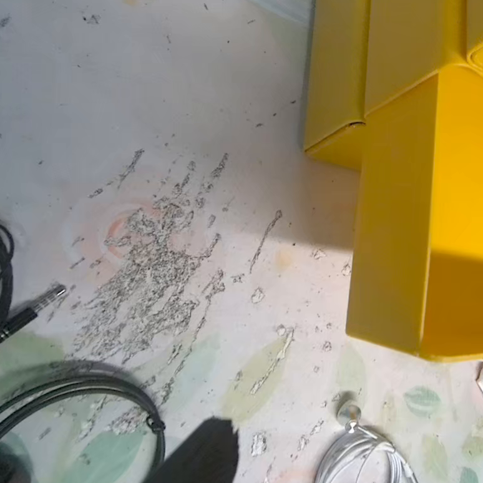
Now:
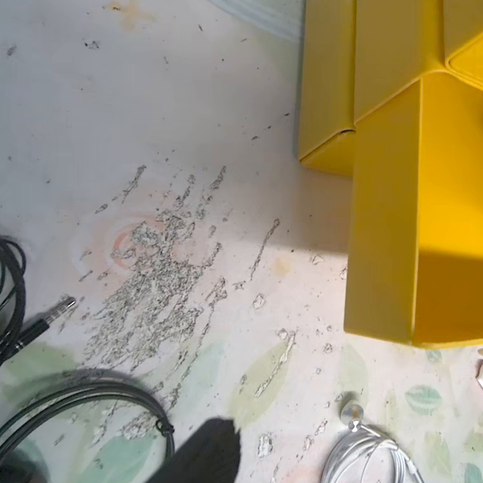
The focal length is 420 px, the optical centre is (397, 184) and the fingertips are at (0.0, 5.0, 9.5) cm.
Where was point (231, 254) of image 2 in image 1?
[231, 245]
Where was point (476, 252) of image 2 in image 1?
out of view
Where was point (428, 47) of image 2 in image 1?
[448, 39]
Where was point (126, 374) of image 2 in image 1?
[117, 367]
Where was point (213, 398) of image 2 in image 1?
[206, 394]
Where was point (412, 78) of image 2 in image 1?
[430, 72]
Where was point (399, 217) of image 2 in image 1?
[410, 217]
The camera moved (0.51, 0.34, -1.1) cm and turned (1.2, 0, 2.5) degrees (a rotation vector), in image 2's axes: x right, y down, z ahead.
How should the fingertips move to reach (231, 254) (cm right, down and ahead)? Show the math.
Match in image 1: (231, 245)
Lens distortion: small
With the camera's turn undone = (231, 245) rotated by (-1.2, 0, -2.5) degrees = (233, 261)
Parallax in y = 261 - 254 = 7 px, too small to triangulate
Depth ≈ 26.0 cm
Right of the camera ≈ -10.3 cm
Down from the camera ≈ 4.0 cm
From the fingertips = (right, down, depth) - fingertips = (-10.3, 4.0, 26.0) - (0.0, 5.0, 9.5) = (-10.3, -1.0, 16.5) cm
Would the fingertips close on that exact spot? no
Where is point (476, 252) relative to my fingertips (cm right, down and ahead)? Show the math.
Match in image 1: out of view, so can't triangulate
Depth ≈ 26.7 cm
Right of the camera ≈ 5.0 cm
Down from the camera ≈ 4.1 cm
From the fingertips = (right, down, depth) - fingertips = (5.0, 4.1, 26.7) - (0.0, 5.0, 9.5) = (5.0, -0.9, 17.2) cm
Would the fingertips close on that exact spot? no
